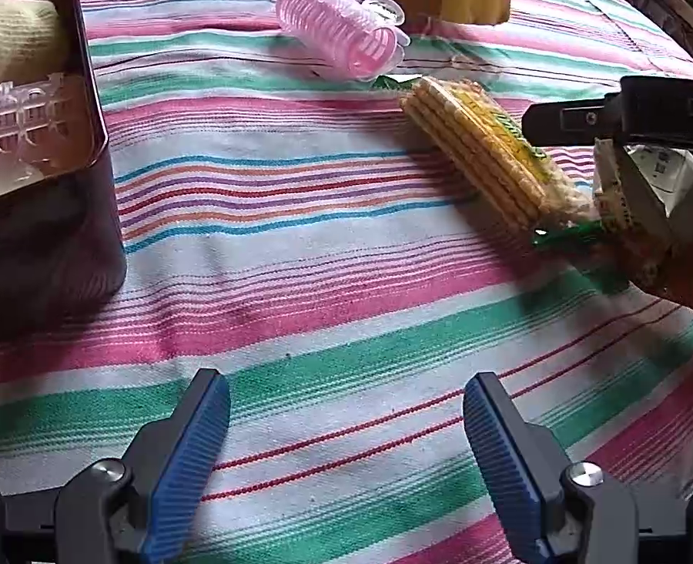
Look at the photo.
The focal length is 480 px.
From where the camera sits, does the spot at 372,102 lie nearer than the spot at 235,542?
A) No
B) Yes
A

Say which is more distant from the camera: the spot at 611,333 or the spot at 481,410.
A) the spot at 481,410
B) the spot at 611,333
B

Range to the spot at 653,203?
A) 44 mm
B) 82 mm
C) 153 mm
D) 23 mm
C

Distance of the spot at 405,208 from the lens?
A) 94 mm
B) 175 mm
B

